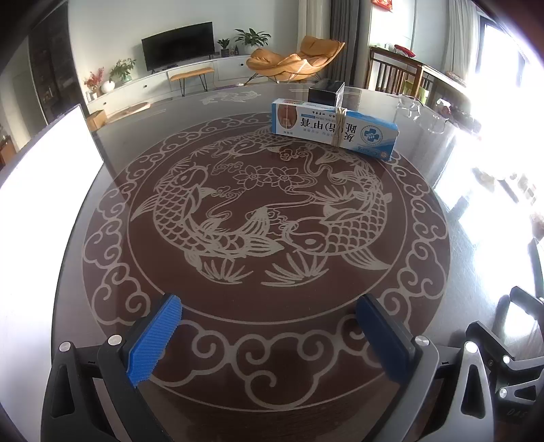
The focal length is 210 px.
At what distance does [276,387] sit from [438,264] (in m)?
0.147

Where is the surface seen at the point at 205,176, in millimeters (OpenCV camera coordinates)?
(-56, -56, 182)

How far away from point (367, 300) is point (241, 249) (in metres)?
0.083

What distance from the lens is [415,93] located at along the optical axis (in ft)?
4.037

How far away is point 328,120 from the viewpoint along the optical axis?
7.57 inches

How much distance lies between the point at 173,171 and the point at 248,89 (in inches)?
12.02

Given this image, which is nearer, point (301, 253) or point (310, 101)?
point (301, 253)

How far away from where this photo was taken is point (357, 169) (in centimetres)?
18.9

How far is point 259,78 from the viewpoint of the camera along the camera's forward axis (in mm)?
1802

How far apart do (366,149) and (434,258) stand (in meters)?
0.135

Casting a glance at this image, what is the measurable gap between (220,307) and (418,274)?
13.6 centimetres

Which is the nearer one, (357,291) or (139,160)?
(357,291)

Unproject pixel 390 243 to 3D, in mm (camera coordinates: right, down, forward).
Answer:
(92, 4, 137)

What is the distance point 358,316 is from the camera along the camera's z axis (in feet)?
0.339

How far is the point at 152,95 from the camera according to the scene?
6.258 ft

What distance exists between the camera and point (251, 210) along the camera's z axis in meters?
0.156

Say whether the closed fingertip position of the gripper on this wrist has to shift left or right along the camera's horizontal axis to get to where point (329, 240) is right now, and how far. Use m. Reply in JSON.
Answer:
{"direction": "right", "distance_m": 0.044}

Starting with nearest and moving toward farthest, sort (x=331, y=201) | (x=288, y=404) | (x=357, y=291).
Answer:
(x=288, y=404), (x=357, y=291), (x=331, y=201)

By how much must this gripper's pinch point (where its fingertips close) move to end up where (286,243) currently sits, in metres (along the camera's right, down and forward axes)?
(0.013, -0.031, 0.008)

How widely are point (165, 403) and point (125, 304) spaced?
0.069m

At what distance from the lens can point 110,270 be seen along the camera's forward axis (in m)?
0.127

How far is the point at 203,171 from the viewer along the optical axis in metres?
0.188

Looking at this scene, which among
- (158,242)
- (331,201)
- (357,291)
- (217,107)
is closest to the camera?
(357,291)

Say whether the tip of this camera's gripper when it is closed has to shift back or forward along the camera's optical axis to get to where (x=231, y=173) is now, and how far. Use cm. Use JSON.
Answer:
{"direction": "forward", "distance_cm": 5.4}

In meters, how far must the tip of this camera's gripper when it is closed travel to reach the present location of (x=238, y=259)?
0.027

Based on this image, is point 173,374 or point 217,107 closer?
point 173,374

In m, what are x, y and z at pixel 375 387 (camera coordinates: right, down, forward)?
(0.060, 0.083, 0.083)
